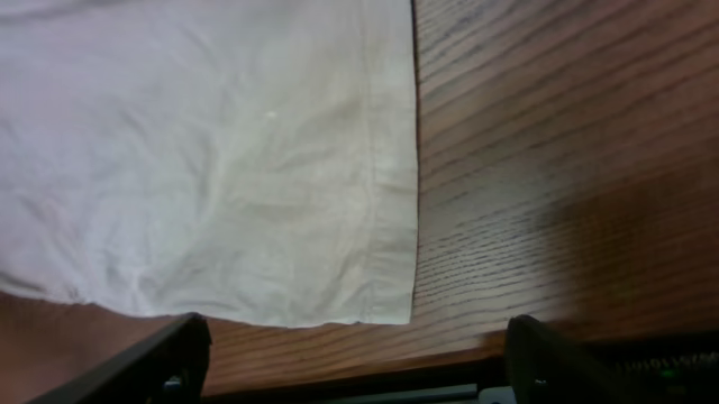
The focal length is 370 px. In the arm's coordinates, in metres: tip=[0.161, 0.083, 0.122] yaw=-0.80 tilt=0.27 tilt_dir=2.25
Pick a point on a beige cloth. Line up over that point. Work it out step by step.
Beige cloth: pixel (208, 152)
Where the gripper would land: (418, 175)
Gap right in the picture ≈ -0.144 m
Gap up in the picture ≈ 0.002 m
Picture right, in the arm's axes = (cos(yaw), sin(yaw)) = (cos(-0.80), sin(-0.80)) = (0.697, -0.717)
Picture up, in the arm's axes = (-sin(yaw), cos(yaw)) = (0.717, 0.697)
Move = gap right × picture right + gap up × picture up = -0.144 × (0.697, -0.717) + 0.002 × (0.717, 0.697) = (-0.099, 0.105) m
New position = tip + move = (0.161, 0.083) + (-0.099, 0.105) = (0.062, 0.188) m
Distance to move = √((-0.099)² + 0.105²) = 0.144 m
Lined up to begin with (within 0.02 m)? 0.144 ≥ 0.02, so no
